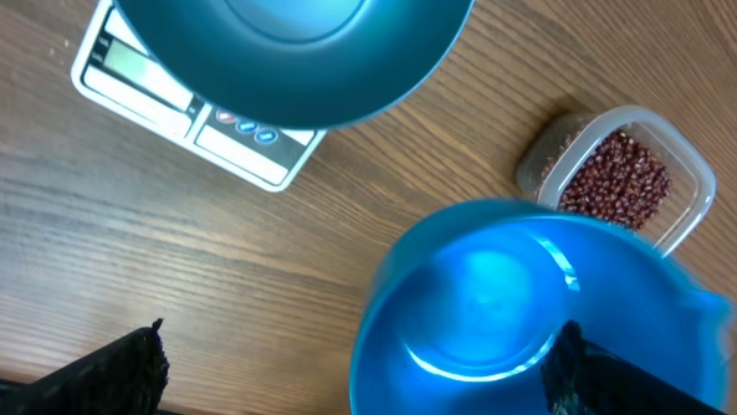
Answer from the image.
[request] Estimate the camera's range to the surface at [49, 406]. (in cm) Digits only.
[reply] 6
[request] Quick one: depth of the surface at [398, 60], in cm? Digits only.
[reply] 22
[request] Depth to the surface at [641, 133], please. (in cm) Digits only.
[reply] 32
[request] If I'm looking through this camera, how far away is the surface at [208, 393], in cm? Digits only.
[reply] 40
[request] Tell me the distance from the viewpoint to the surface at [494, 163]. (in cm) Digits only.
[reply] 36
